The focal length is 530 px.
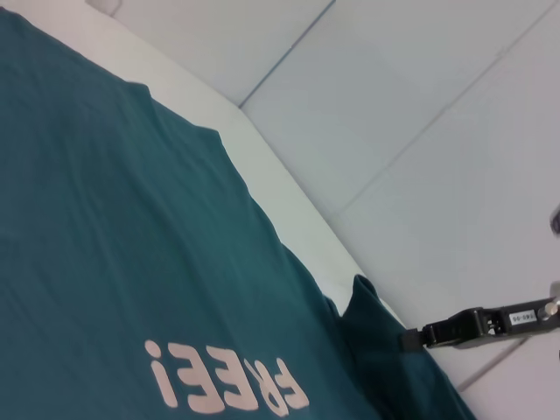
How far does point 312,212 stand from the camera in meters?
1.041

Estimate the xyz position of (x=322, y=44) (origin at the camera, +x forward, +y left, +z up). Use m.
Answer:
(1.175, -0.105, 0.373)

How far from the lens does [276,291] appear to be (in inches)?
23.12

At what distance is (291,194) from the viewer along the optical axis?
1018 millimetres

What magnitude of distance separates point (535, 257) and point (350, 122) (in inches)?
17.27

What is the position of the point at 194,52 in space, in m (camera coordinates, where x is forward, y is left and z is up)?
(1.104, 0.164, 0.334)

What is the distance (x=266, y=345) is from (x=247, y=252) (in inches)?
5.95

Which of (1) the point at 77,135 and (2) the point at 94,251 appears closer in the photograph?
(2) the point at 94,251

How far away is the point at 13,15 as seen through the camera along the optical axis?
0.599 m

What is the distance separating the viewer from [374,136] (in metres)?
1.054

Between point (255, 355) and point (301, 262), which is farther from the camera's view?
point (301, 262)

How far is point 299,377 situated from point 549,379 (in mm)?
503

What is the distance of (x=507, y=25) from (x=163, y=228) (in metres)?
0.770

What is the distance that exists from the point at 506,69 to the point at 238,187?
1.740 feet

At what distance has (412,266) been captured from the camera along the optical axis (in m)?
0.950

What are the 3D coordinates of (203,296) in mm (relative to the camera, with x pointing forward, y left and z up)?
(458, 61, -71)

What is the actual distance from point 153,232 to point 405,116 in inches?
26.97

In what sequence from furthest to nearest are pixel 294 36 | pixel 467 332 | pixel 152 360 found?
pixel 294 36 → pixel 467 332 → pixel 152 360

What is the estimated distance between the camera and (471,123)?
0.949 meters

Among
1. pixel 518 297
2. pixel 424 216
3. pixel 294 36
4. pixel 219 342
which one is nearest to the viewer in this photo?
pixel 219 342

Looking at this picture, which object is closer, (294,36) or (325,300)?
(325,300)

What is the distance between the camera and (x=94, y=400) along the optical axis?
0.286m

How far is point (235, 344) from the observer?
44.0cm
